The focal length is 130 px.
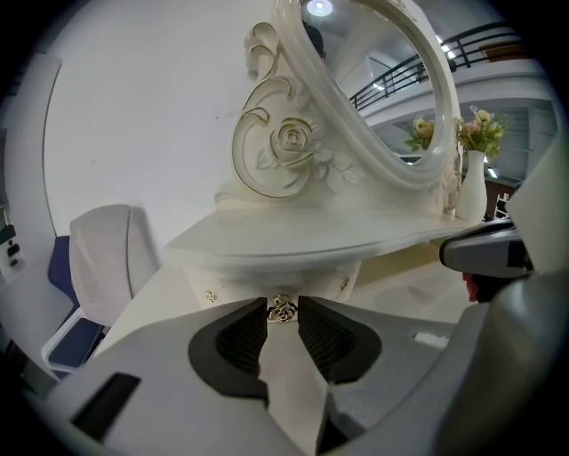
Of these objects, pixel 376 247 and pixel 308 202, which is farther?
pixel 308 202

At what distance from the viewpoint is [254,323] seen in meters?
0.081

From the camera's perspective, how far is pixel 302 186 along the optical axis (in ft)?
0.633

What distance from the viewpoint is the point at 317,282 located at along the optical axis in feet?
0.368

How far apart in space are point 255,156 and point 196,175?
123mm

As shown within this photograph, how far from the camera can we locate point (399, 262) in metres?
0.210

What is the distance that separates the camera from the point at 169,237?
23.8cm

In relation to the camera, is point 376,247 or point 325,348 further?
point 376,247

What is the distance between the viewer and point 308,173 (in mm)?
186

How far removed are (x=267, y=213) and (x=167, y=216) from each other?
21.7 centimetres

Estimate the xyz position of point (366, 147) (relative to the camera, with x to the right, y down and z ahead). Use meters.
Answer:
(0.130, -0.125, 0.170)

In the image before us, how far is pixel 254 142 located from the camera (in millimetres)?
160

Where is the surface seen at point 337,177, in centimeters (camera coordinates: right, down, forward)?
(8.6, -8.0, 19.7)

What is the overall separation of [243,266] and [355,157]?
22.2cm

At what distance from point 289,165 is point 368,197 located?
15.4 centimetres

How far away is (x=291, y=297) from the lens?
10.9cm

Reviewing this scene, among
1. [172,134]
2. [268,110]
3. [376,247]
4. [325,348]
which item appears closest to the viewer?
[325,348]
